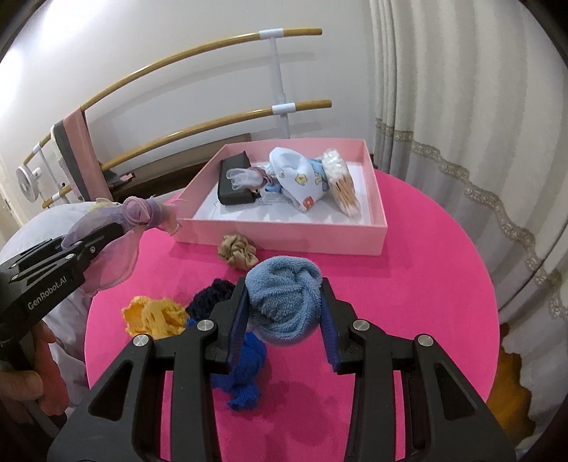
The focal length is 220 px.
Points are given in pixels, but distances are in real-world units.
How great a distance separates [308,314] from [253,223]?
0.526 feet

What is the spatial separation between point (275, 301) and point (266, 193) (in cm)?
25.8

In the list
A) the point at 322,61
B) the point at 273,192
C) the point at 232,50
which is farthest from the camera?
the point at 322,61

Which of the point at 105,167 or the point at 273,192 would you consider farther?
the point at 105,167

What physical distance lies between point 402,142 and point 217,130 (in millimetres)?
1290

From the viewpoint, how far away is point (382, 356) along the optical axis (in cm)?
5.9

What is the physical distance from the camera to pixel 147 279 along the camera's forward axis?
0.266m

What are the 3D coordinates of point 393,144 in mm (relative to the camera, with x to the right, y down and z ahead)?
(777, -604, 1313)

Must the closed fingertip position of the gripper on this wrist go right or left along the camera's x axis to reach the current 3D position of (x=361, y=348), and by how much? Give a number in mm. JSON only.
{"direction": "right", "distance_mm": 28}

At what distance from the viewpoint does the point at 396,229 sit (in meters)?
0.270

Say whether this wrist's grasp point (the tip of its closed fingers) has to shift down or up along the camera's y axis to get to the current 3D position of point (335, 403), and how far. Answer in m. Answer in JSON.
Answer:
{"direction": "down", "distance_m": 0.109}

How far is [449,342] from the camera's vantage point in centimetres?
15.0

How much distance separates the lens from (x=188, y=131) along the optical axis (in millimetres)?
1106

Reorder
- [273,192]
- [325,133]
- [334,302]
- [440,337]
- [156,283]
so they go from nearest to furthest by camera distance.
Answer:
1. [334,302]
2. [440,337]
3. [156,283]
4. [273,192]
5. [325,133]

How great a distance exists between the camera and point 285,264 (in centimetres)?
11.2

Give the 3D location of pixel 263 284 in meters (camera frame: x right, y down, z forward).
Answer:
(-0.009, 0.026, 0.105)

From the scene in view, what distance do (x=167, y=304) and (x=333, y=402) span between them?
17.4 centimetres

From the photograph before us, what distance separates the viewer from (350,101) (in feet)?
4.690

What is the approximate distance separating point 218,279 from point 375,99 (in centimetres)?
167.9

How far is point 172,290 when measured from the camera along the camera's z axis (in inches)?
9.73

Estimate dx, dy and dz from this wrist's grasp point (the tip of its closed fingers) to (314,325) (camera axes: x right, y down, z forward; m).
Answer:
(0.015, 0.011, -0.027)

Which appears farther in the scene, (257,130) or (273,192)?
(257,130)

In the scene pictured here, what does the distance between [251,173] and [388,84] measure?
4.244 ft

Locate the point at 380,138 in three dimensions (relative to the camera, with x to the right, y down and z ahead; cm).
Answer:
(73.9, -68.7, 142.9)

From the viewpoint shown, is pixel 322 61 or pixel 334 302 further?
pixel 322 61

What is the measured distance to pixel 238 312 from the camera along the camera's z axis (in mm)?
88

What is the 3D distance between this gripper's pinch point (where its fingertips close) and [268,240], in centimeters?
13.6
